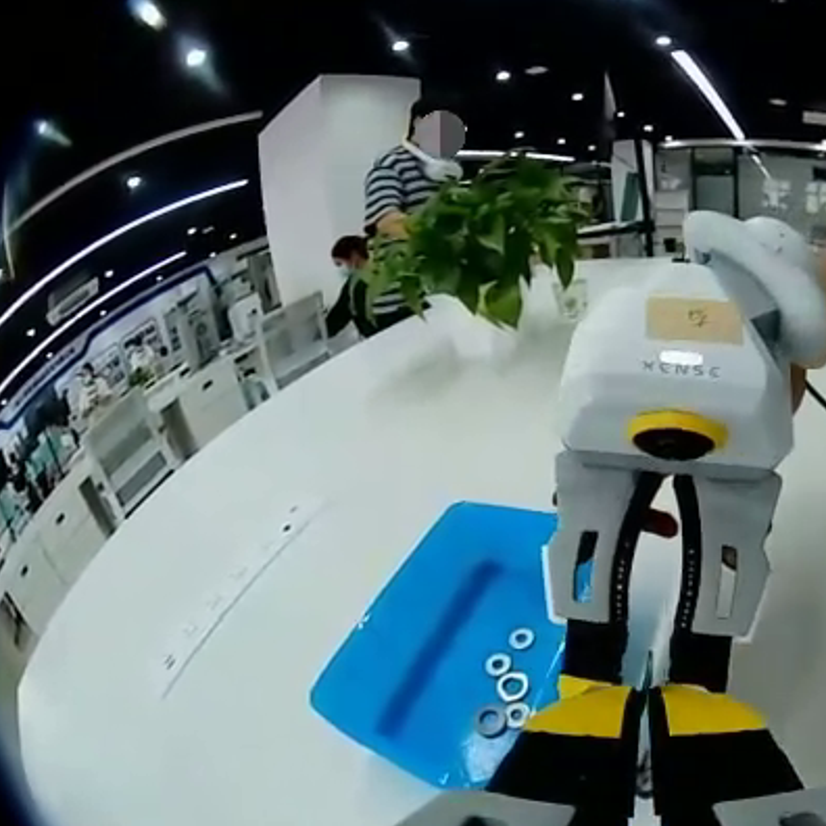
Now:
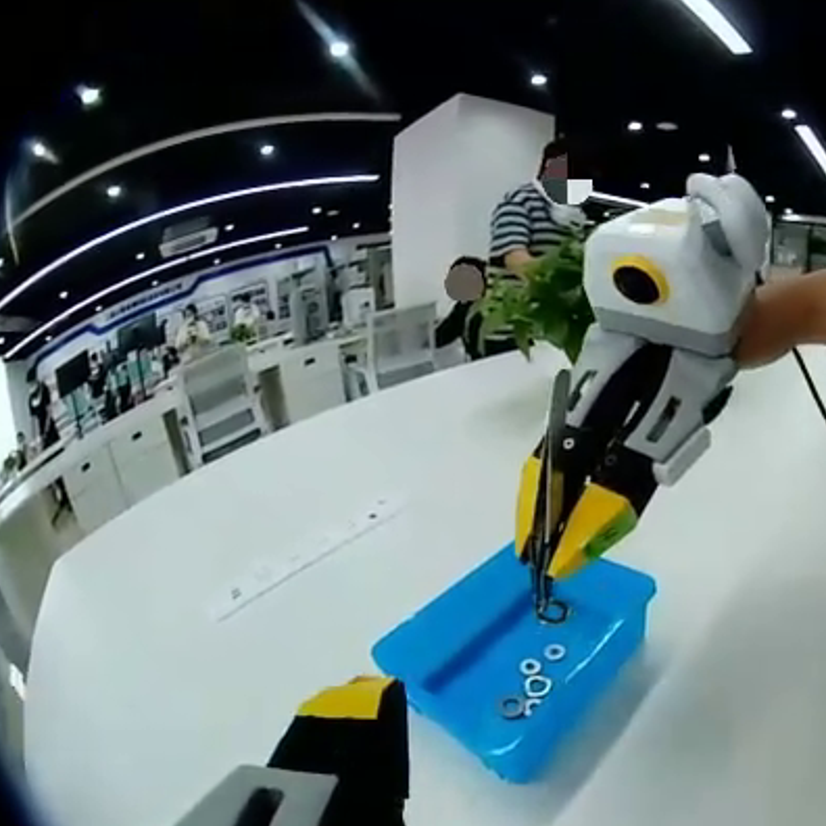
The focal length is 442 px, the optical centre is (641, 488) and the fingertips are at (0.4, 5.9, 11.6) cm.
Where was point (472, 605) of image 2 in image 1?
[418, 600]
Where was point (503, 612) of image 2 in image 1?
[453, 599]
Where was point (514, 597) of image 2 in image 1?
[460, 578]
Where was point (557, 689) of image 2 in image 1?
[537, 685]
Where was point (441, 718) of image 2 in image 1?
[407, 760]
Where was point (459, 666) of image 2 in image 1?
[418, 683]
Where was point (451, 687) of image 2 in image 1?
[413, 714]
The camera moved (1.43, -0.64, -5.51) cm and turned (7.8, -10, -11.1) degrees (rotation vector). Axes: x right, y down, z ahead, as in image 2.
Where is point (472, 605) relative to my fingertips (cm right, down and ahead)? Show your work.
Same point in image 1: (418, 600)
Lens distortion: too large to triangulate
Estimated depth ≈ 30.2 cm
Right of the camera ≈ -12.5 cm
Down from the camera ≈ 8.7 cm
From the fingertips = (right, down, depth) - fingertips = (-12.5, 8.7, 30.2) - (0.4, 5.9, 11.6) = (-12.9, 2.8, 18.6) cm
Would the fingertips close on that exact spot? no
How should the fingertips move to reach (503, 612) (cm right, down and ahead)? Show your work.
Same point in image 1: (453, 599)
Lens distortion: too large to triangulate
Estimated depth ≈ 32.9 cm
Right of the camera ≈ -10.9 cm
Down from the camera ≈ 9.8 cm
From the fingertips = (right, down, depth) - fingertips = (-10.9, 9.8, 32.9) - (0.4, 5.9, 11.6) = (-11.3, 3.9, 21.3) cm
Would the fingertips close on that exact spot? no
